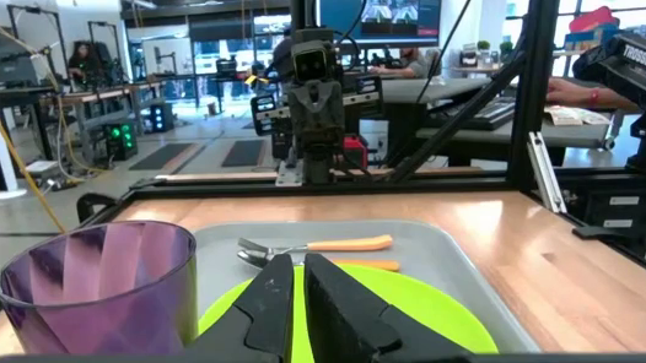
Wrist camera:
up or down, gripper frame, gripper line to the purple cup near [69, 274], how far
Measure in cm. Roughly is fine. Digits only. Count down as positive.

6

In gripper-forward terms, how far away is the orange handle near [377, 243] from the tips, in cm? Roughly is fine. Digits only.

38

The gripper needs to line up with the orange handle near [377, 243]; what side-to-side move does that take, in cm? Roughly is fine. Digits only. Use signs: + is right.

13

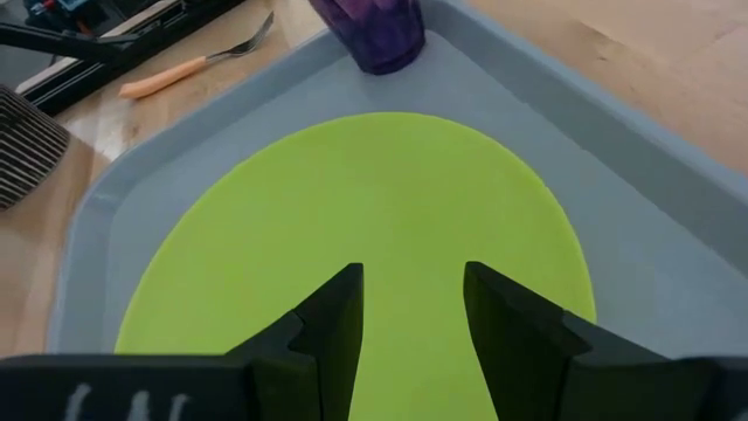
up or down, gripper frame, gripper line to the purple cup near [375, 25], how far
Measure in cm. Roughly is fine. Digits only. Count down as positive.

-9

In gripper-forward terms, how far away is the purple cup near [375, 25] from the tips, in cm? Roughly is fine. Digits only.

19

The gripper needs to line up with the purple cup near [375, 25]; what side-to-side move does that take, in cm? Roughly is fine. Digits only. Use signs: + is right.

-1

